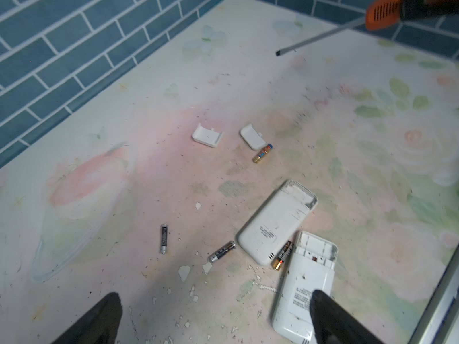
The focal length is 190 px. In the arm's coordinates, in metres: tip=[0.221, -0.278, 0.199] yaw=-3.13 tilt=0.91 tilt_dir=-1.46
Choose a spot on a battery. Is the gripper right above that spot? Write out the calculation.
Battery: at (231, 245)
Spot straight below the gripper: (230, 290)
Error right in the image ≈ 0.004 m
Error up in the image ≈ 0.056 m
Image right, in the arm's axes = (cos(yaw), sin(yaw)) = (cos(-3.13), sin(-3.13)) = (-1.000, -0.012)
Image up, in the arm's axes = (-sin(yaw), cos(yaw)) = (0.012, -1.000)
Move = error right * image right + error up * image up = 0.004 * (-1.000, -0.012) + 0.056 * (0.012, -1.000) = (-0.003, -0.056) m
Target = tip + move = (0.221, -0.278) + (-0.003, -0.056) = (0.218, -0.334) m
Length of the move = sqrt((-0.003)^2 + (-0.056)^2) = 0.056 m
Lined up (within 0.02 m)? 0.056 >= 0.02, so no
